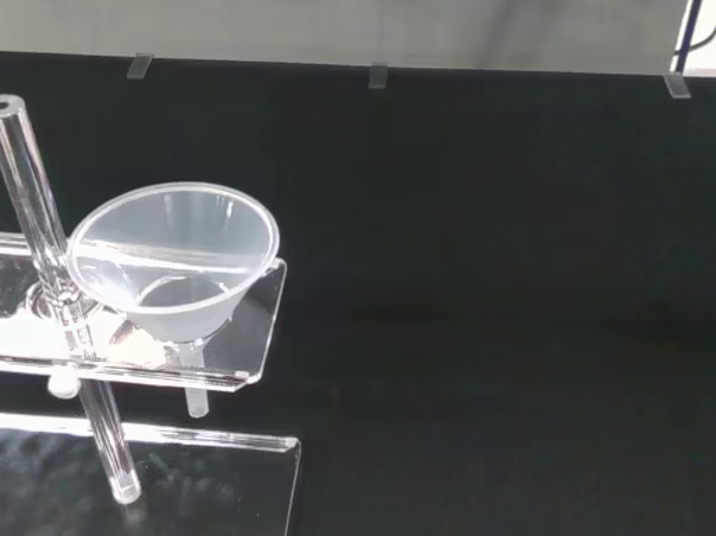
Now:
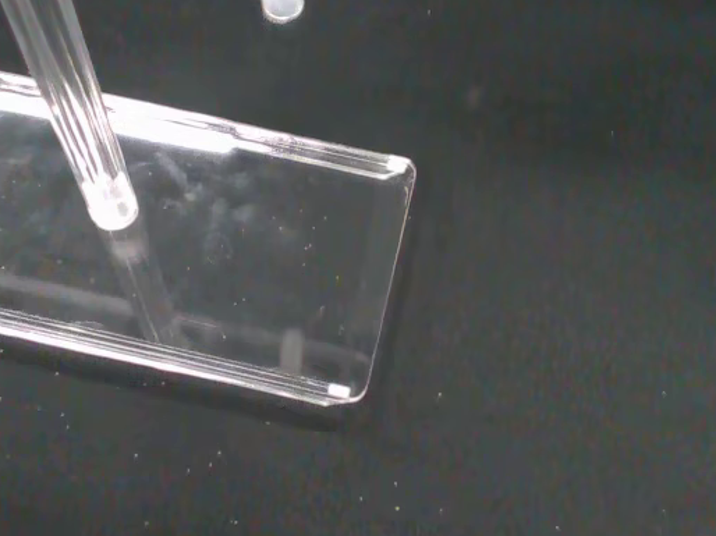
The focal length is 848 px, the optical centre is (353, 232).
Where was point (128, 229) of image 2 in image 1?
[136, 501]
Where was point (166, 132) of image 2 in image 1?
[154, 441]
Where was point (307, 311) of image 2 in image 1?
out of view
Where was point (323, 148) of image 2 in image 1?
[247, 437]
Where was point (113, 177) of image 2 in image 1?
[127, 472]
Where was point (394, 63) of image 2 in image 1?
[287, 380]
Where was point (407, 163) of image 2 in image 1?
[296, 441]
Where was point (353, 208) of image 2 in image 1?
[265, 472]
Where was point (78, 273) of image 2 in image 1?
[108, 532]
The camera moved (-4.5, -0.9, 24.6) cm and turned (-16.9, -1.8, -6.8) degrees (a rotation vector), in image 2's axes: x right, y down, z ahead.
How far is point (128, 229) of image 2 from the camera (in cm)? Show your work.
Same point in image 1: (136, 501)
Lens distortion: small
Corrected for the turn = (136, 501) rotated by (16.9, 1.8, 6.8) degrees = (159, 218)
Parallax in x = 159 - 128 = 31 px
Pixels from centre = 159 - 353 = -194 px
Depth = (focal length · move right - pixels from centre · move ahead) / parallax = (848 · (-4.5) - (-194) · 24.6) / 31 = (-3816 - (-4772.4)) / 31 = 956.4 / 31 = 30.9 cm
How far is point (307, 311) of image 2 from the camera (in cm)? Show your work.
Same point in image 1: out of view, so can't triangulate
Depth by eye ≈ 28.5 cm
